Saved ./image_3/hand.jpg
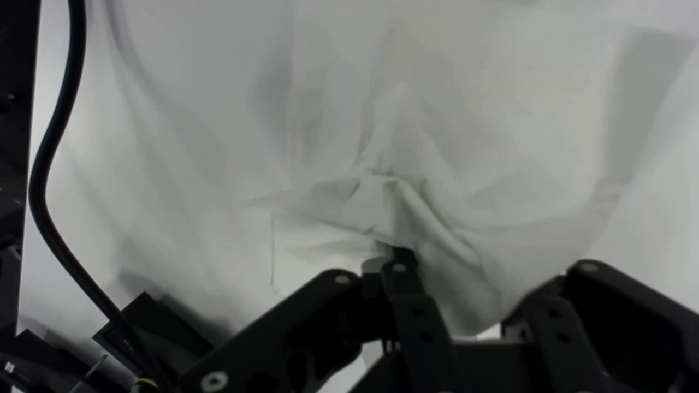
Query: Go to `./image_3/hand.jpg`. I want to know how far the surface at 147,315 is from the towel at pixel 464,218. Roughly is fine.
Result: 19 cm
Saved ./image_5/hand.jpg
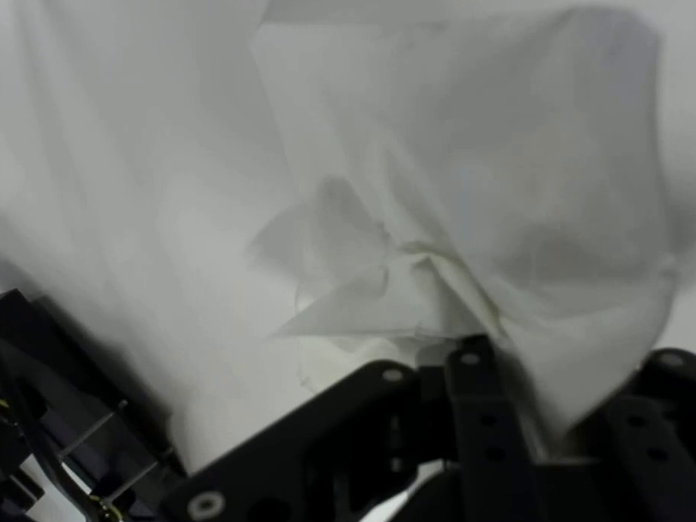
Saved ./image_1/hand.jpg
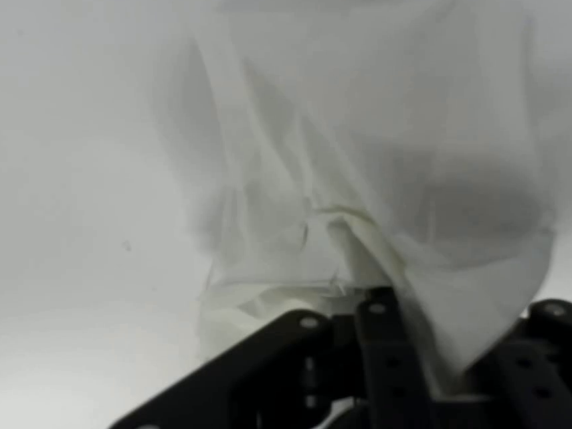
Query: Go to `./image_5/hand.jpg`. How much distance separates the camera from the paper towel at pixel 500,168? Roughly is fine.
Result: 14 cm
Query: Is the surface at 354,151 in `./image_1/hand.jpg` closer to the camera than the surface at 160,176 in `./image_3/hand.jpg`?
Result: Yep
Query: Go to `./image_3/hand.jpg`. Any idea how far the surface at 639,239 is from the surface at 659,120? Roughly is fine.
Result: 4 cm
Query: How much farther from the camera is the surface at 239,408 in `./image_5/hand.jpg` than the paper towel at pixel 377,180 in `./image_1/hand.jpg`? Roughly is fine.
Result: 10 cm
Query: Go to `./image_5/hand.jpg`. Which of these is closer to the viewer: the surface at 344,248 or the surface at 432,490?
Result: The surface at 432,490
